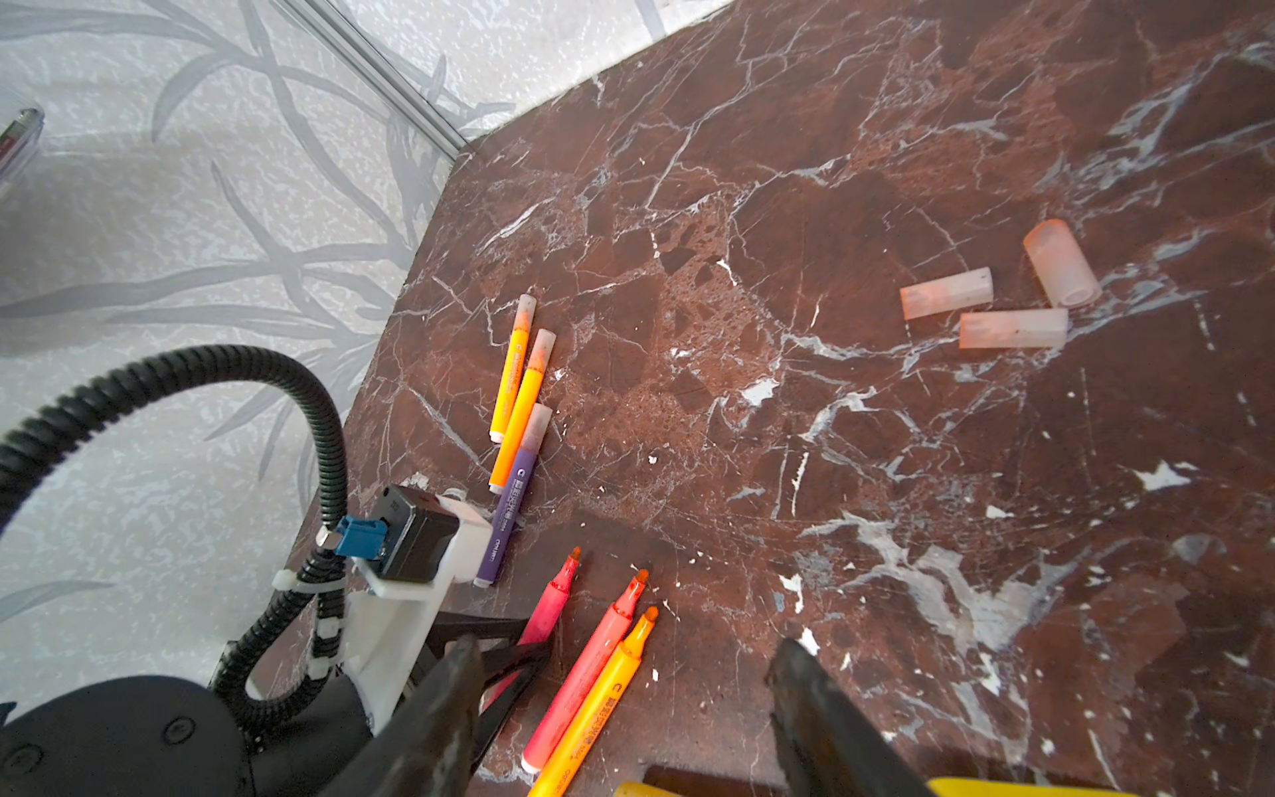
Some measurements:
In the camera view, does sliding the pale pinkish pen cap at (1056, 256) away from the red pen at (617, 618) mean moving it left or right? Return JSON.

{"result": "right"}

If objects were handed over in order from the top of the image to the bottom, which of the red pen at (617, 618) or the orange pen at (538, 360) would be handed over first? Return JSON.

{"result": "the orange pen"}

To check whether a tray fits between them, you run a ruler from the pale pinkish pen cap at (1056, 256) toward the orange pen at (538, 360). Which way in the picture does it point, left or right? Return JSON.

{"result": "left"}

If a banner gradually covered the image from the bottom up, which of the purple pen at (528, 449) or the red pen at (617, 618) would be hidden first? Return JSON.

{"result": "the red pen"}

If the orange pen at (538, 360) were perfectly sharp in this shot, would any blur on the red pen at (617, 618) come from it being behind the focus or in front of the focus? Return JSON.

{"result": "in front of the focus"}

